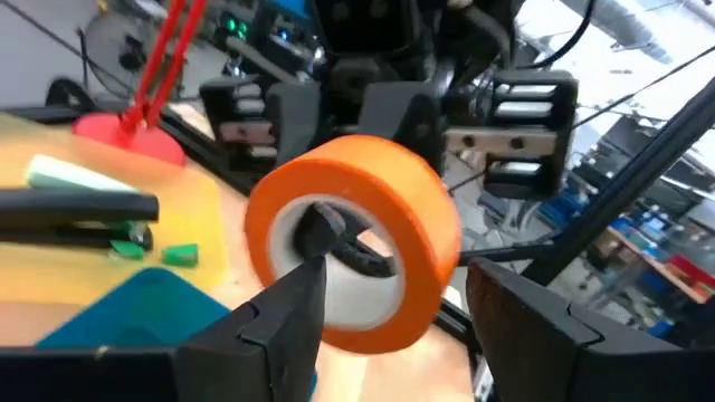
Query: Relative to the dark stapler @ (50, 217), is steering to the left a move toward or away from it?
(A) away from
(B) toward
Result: (B) toward
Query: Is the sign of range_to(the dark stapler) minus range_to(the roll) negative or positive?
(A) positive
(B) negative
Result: (A) positive
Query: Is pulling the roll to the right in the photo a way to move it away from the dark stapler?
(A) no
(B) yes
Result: (B) yes
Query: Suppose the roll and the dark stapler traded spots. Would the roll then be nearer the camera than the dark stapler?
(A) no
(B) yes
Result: (A) no
